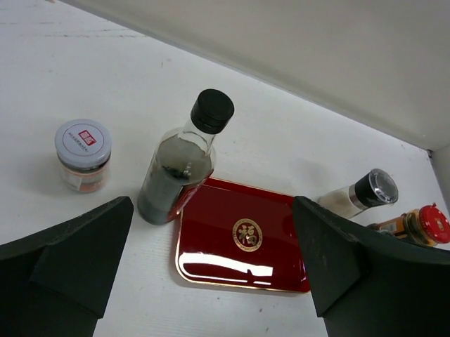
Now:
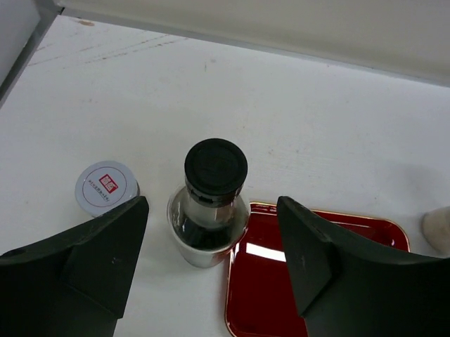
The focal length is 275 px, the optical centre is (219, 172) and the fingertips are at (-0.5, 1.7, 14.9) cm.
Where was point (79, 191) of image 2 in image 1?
[59, 140]
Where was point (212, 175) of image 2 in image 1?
[213, 110]
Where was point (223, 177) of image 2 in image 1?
[223, 112]
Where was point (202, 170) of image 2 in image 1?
[207, 106]
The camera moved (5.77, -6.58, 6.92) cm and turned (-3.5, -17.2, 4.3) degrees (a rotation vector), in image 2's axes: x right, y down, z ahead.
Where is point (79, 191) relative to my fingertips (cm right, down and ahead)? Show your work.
Same point in image 1: (59, 140)
Lens distortion: small
Without the rotation = (59, 140) rotated by (3.5, 17.2, -4.3) degrees = (153, 135)
Shift in x = 153 - 79 = 74 px
Pixels from centre = 153 - 219 = -66 px
Depth = (focal length * move right - pixels from centre * move ahead) / shift = (275 * 5.77 - (-66) * 6.92) / 74 = (1586.75 - (-456.72)) / 74 = 2043.47 / 74 = 27.6 cm
Right of the camera: about -14.2 cm
Down from the camera: about 1.9 cm
Offset = (right, down, depth) - fingertips = (-14.2, 1.9, 27.6) - (-0.5, 1.7, 14.9) = (-13.7, 0.2, 12.7) cm
Would the fingertips close on that exact spot? no
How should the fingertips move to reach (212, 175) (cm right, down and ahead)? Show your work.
Same point in image 1: (213, 110)
Lens distortion: small
Without the rotation = (213, 110) rotated by (3.5, 17.2, -4.3) degrees = (292, 87)
Shift in y = 87 - 175 = -88 px
Pixels from centre = 87 - 172 = -85 px
Depth = (focal length * move down - pixels from centre * move ahead) / shift = (275 * (-6.58) - (-85) * 6.92) / (-88) = (-1809.5 - (-588.2)) / (-88) = -1221.3 / (-88) = 13.9 cm
Right of the camera = (x - centre x) * depth / focal length = (212 - 219) * 13.9 / 275 = -0.4 cm
Down from the camera = (y - centre y) * depth / focal length = (175 - 172) * 13.9 / 275 = 0.2 cm
Offset = (right, down, depth) - fingertips = (-0.4, 0.2, 13.9) - (-0.5, 1.7, 14.9) = (0.1, -1.5, -1.0) cm
Would the fingertips close on that exact spot? maybe
